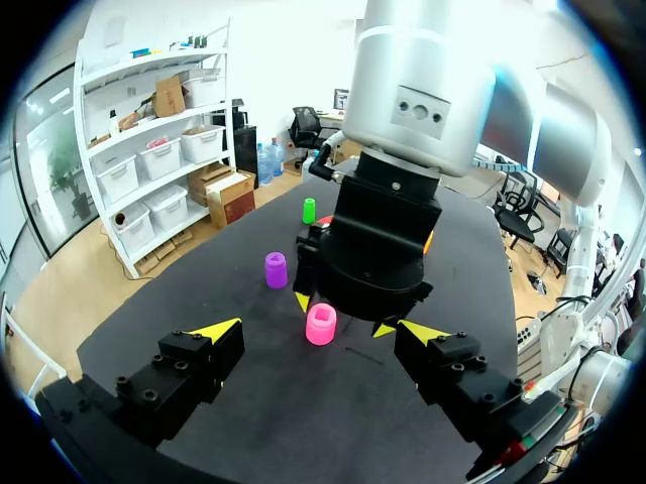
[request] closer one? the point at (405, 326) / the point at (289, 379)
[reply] the point at (405, 326)
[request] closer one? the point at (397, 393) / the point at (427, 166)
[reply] the point at (427, 166)
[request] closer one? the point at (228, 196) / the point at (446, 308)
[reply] the point at (446, 308)
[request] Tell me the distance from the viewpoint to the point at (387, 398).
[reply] 8.4 inches
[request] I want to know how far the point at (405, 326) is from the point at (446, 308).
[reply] 11.9 inches
